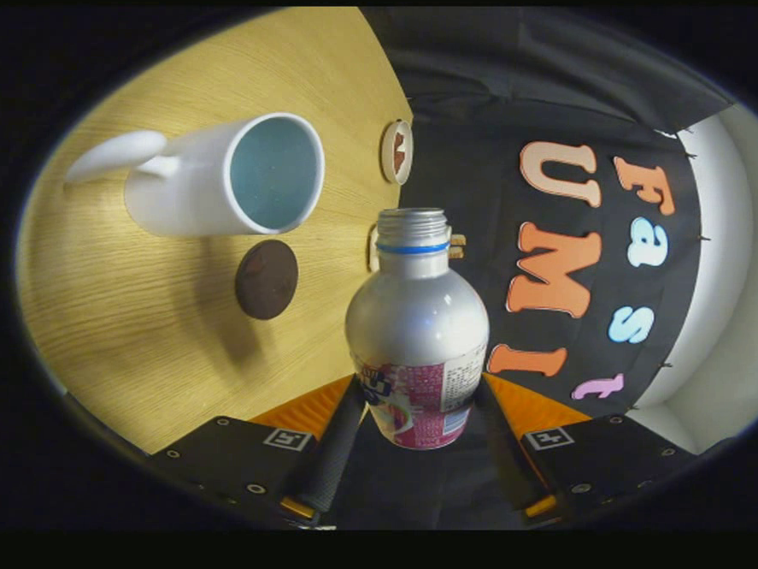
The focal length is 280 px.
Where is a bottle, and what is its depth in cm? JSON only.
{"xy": [418, 318], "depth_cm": 10.3}
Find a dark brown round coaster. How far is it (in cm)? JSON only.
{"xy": [266, 280], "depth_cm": 25.6}
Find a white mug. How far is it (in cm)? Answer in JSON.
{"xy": [224, 180], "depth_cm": 8.3}
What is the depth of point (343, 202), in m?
0.430
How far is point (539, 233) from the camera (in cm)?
77.3
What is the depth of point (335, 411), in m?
0.104
